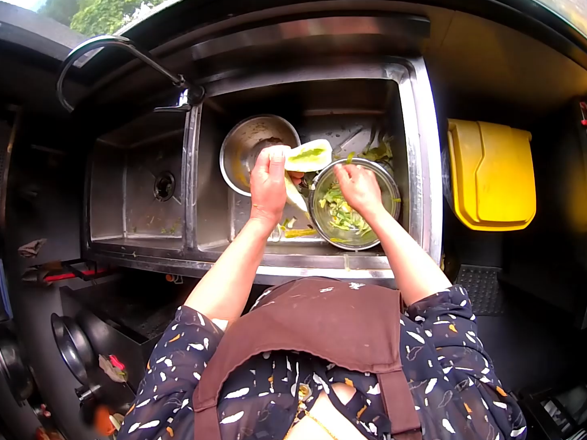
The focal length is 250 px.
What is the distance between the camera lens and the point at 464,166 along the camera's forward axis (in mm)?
648

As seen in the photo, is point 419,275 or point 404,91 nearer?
point 419,275

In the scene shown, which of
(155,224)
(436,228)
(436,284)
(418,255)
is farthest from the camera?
(155,224)

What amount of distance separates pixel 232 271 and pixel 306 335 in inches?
6.18

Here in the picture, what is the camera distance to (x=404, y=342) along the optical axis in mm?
197

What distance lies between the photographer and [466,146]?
64.8cm

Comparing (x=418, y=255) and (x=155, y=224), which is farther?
(x=155, y=224)

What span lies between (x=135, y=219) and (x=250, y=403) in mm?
1002

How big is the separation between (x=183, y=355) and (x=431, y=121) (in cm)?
62.1

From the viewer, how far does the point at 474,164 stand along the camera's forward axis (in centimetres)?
63.7

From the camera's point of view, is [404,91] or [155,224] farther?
[155,224]

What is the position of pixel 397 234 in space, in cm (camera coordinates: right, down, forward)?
(16.6, 2.3, 37.3)

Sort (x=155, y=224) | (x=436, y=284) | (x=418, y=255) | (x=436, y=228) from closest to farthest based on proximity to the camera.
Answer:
(x=436, y=284), (x=418, y=255), (x=436, y=228), (x=155, y=224)

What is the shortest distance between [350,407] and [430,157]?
49.2 cm

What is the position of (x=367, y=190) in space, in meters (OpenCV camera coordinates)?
(0.129, -0.052, 0.420)

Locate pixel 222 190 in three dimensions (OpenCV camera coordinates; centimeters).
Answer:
(-21.7, -9.1, 73.1)

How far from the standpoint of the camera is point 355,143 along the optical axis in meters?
0.70

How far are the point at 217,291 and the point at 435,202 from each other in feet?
1.48

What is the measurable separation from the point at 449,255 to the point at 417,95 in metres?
0.80

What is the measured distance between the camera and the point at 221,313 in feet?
1.06

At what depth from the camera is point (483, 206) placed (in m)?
0.64

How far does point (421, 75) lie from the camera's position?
0.46 metres

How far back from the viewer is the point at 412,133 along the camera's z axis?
1.574ft
